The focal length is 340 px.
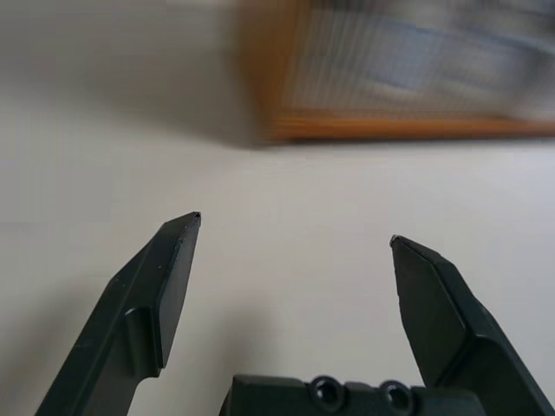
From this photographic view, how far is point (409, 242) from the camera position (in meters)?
0.100

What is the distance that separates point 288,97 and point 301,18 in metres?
0.046

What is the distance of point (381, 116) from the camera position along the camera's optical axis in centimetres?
23.9

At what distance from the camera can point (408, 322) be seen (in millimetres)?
93

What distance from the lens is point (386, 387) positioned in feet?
0.210

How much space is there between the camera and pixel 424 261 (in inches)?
3.47

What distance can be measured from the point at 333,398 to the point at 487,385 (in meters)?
0.033

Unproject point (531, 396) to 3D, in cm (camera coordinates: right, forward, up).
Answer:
(4.6, 6.1, -3.4)

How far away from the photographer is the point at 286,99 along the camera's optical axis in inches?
8.27

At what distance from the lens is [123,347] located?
64 millimetres

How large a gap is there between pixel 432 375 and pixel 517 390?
0.019 meters

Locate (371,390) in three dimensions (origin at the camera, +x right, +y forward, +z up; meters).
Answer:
(0.018, 0.064, -0.034)

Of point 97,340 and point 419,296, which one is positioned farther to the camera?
point 419,296

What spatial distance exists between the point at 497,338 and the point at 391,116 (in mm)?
200

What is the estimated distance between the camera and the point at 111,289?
70 millimetres

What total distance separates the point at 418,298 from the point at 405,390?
31 mm

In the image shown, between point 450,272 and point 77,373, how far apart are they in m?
0.081

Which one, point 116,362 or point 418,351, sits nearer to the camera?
point 116,362

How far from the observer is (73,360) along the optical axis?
2.28 inches

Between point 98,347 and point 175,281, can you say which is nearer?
point 98,347

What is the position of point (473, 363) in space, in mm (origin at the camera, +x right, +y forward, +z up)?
(41, 71, -32)
